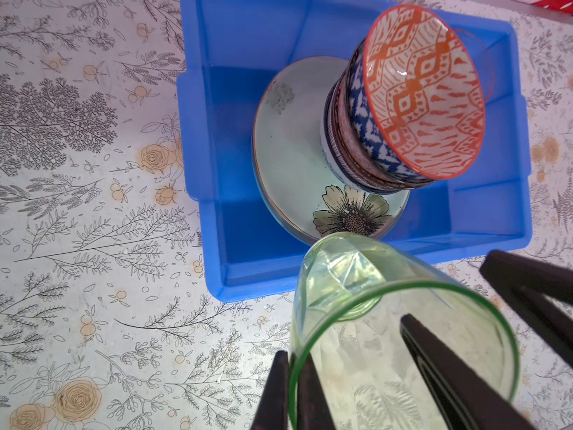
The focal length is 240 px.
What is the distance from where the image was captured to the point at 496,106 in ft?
0.962

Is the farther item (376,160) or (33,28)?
(33,28)

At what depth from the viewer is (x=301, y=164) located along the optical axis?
271 mm

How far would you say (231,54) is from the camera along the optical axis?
0.890 ft

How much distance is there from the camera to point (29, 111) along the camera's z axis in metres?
0.246

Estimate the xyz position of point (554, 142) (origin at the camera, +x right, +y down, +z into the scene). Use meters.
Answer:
(0.495, -0.126, 0.435)

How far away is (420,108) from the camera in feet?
0.719

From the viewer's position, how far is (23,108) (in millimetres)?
245

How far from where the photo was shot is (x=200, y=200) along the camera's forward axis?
186mm

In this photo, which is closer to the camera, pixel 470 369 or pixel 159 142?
pixel 470 369

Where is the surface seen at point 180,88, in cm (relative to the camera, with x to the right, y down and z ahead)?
(-7.9, -8.8, 18.7)

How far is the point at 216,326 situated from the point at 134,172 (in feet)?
0.597

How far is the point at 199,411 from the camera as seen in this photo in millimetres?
267

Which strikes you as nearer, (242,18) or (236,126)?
(242,18)

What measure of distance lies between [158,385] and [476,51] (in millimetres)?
525

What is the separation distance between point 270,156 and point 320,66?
115 millimetres

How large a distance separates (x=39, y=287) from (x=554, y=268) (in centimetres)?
37.3
